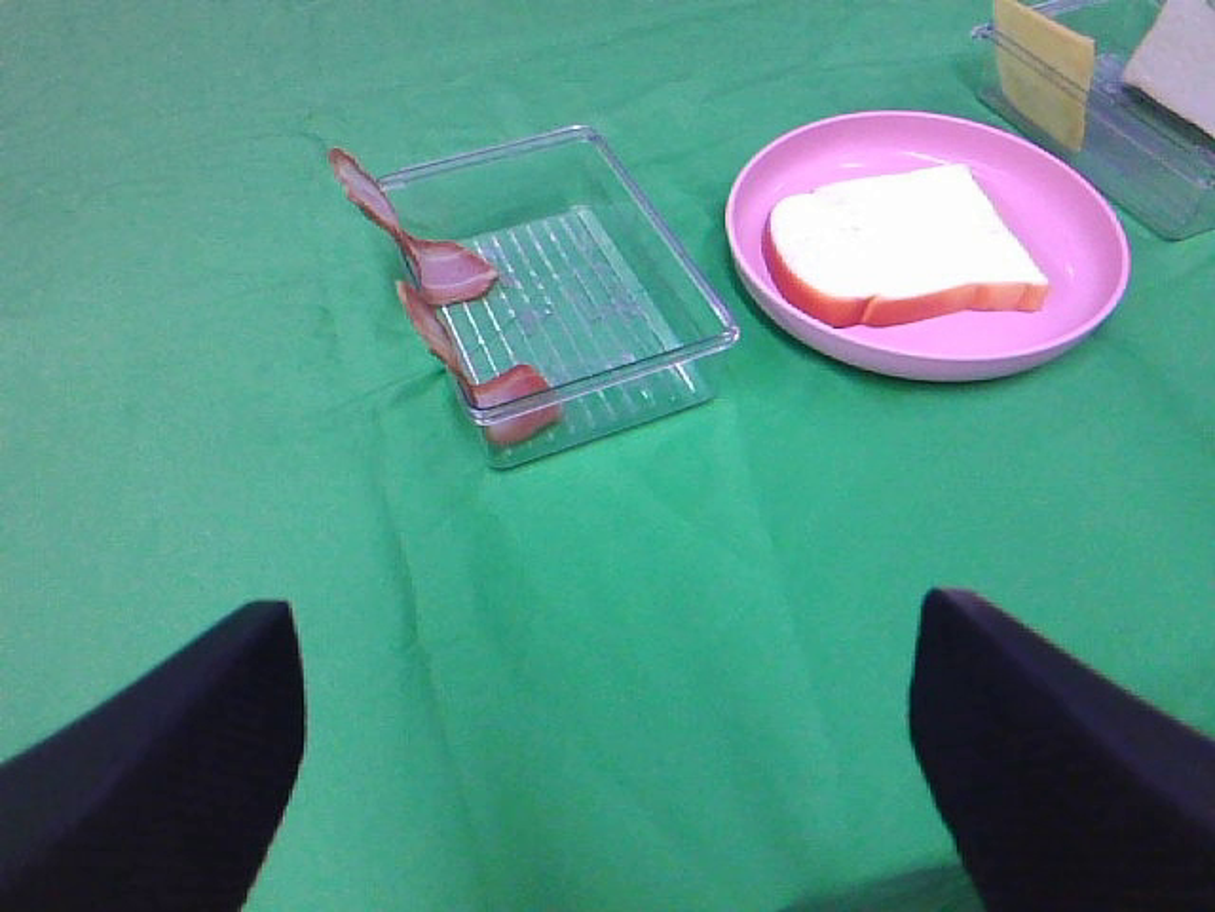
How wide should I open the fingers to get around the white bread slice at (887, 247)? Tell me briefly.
I'd estimate 130 millimetres.

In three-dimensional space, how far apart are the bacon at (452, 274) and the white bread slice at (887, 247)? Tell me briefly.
My estimate is 239 millimetres.

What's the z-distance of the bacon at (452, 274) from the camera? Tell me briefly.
Roughly 530 millimetres from the viewpoint.

